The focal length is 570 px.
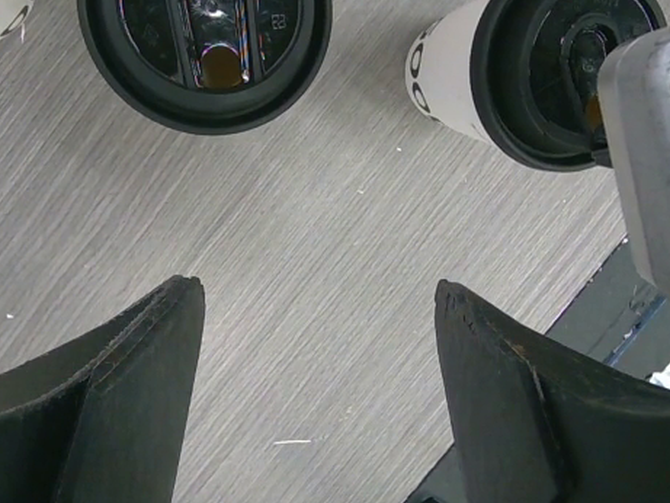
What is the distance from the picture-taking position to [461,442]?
12.5cm

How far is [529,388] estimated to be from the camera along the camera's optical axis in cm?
8.3

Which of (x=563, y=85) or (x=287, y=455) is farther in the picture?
(x=287, y=455)

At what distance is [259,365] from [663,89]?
1.039 ft

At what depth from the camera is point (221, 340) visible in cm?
34.7

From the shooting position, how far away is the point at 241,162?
322 millimetres

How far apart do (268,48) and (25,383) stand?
0.15 metres

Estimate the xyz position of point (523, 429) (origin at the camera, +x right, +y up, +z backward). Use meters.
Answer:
(0.028, -0.026, -0.086)

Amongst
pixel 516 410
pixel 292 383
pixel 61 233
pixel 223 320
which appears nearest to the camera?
pixel 516 410

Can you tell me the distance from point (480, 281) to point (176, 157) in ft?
0.69

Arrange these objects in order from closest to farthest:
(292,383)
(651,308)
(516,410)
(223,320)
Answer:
(516,410)
(223,320)
(292,383)
(651,308)

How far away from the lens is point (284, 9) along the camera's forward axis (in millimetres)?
192

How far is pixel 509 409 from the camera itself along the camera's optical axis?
92mm

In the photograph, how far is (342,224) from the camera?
34.7 centimetres

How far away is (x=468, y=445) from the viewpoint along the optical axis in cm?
11.9

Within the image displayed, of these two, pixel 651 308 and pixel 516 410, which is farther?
pixel 651 308

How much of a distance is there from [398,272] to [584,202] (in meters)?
0.14

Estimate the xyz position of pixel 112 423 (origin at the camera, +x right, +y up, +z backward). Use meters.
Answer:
(-0.034, -0.026, -0.089)

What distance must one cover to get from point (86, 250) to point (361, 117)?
173mm

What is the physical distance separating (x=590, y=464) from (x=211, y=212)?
282mm

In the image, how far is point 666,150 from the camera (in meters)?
0.07

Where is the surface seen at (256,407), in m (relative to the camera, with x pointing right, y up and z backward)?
(-0.050, -0.098, -0.366)
